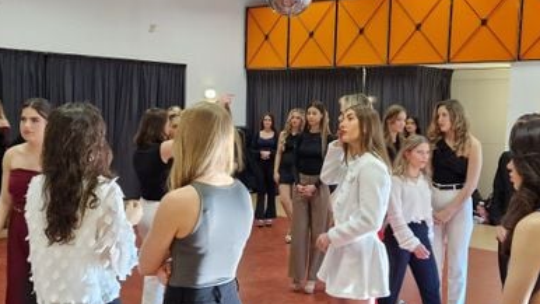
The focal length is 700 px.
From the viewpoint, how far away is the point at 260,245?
310 inches

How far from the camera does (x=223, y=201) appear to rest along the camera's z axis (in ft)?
7.32

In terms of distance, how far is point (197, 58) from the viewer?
39.3 ft

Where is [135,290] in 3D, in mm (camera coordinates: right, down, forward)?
(-1126, 1156, 5752)

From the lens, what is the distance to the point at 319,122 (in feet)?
22.8

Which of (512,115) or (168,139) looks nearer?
(168,139)

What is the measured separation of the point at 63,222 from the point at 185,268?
0.46 metres

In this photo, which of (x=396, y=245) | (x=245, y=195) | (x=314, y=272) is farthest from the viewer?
(x=314, y=272)

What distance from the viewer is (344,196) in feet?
11.0

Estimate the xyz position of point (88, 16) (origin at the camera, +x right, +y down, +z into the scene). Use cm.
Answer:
(-273, -204, 1051)

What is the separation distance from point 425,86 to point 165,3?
14.5 feet

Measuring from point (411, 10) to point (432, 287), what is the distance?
7167mm

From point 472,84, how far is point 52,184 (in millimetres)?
10212

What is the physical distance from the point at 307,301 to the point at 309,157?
136 centimetres

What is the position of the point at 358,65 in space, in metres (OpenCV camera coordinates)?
(1.41, -1.37, 11.14)

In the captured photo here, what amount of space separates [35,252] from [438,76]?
9830 mm

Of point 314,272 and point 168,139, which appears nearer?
point 168,139

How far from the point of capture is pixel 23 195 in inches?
120

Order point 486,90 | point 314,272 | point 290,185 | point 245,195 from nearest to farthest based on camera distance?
1. point 245,195
2. point 314,272
3. point 290,185
4. point 486,90

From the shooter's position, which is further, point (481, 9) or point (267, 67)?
point (267, 67)

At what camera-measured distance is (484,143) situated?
11.7m

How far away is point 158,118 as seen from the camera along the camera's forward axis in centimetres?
410

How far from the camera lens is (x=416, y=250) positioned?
12.4 feet
